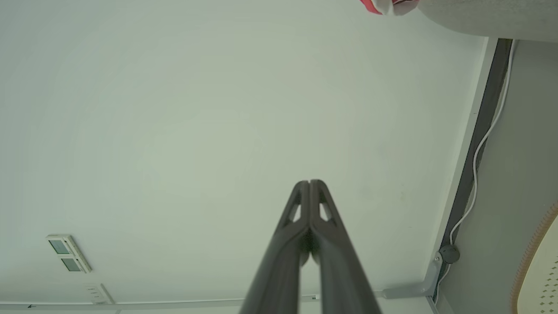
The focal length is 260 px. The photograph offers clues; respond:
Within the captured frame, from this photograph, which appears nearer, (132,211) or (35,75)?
(35,75)

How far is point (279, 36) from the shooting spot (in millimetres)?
554

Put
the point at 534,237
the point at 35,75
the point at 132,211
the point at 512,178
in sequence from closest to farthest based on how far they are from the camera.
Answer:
the point at 534,237 → the point at 512,178 → the point at 35,75 → the point at 132,211

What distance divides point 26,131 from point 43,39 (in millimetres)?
241

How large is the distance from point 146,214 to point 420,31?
83.7 cm

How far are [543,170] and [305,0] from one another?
0.578 metres

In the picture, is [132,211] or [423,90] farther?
[132,211]

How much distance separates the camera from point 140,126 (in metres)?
0.651

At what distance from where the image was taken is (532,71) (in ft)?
1.539

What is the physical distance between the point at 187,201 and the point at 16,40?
1.661ft

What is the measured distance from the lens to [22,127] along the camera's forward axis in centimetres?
66.3

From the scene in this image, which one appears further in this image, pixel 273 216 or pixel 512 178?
pixel 273 216

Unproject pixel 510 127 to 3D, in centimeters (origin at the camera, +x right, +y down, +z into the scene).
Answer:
(51.6, -6.8, 53.4)

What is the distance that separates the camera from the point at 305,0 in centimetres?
52.2

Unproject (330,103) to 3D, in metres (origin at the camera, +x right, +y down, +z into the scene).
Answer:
(0.122, -0.125, 0.614)

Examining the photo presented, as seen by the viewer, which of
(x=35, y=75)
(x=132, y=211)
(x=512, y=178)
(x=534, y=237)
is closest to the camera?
(x=534, y=237)

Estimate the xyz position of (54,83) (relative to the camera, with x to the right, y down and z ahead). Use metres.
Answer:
(-0.500, -0.164, 0.612)

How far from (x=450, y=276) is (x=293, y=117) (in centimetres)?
73.4

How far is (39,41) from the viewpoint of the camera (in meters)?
0.573

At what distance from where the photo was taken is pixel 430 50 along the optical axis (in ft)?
1.806

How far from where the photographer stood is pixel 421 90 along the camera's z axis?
588 millimetres

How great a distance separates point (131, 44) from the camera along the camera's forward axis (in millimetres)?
570

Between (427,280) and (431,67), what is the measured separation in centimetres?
68.9
